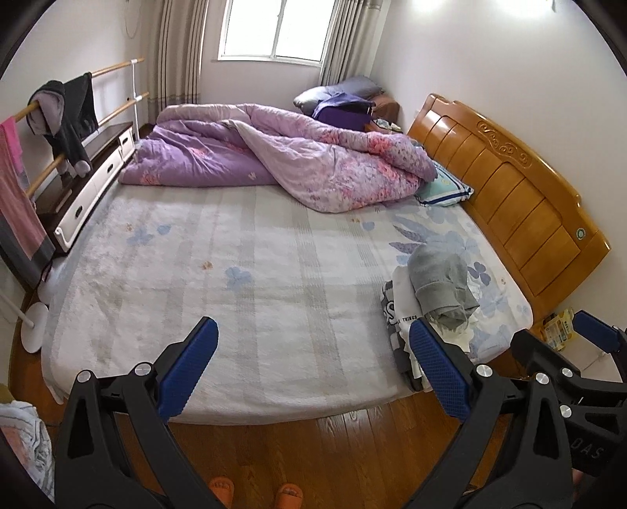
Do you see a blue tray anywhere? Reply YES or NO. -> NO
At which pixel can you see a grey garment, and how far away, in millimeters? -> (441, 282), 545 mm
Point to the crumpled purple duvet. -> (298, 161)
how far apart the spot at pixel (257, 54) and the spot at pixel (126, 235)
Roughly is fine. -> 2971 mm
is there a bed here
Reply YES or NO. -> YES
